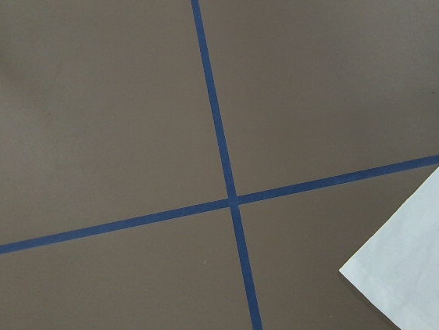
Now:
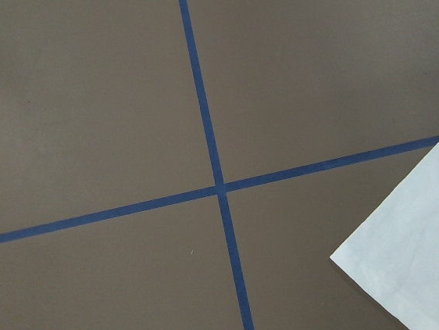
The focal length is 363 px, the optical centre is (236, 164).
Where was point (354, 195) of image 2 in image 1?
[363, 210]
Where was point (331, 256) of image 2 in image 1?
[340, 270]
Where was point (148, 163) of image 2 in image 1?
[163, 175]
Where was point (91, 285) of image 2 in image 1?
[107, 292]
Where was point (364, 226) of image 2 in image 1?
[372, 240]
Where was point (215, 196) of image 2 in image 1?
[228, 209]
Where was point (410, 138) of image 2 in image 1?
[418, 155]
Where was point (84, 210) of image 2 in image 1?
[101, 220]
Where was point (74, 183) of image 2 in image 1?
[92, 193]
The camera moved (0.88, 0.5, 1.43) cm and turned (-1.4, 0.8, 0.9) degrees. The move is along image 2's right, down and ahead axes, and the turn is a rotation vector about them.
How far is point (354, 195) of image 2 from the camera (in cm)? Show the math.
In image 1: (363, 210)
Lens distortion: small
Corrected for the turn = (363, 210) rotated by (1.4, -0.8, -0.9) degrees = (358, 199)
Parallax in x = 358 − 354 = 4 px, too small to triangulate
Depth ≈ 38.7 cm
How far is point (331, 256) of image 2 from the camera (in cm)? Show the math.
In image 1: (340, 270)
Lens distortion: small
Corrected for the turn = (340, 270) rotated by (1.4, -0.8, -0.9) degrees = (335, 258)
Parallax in x = 335 − 331 = 4 px, too small to triangulate
Depth ≈ 37.1 cm
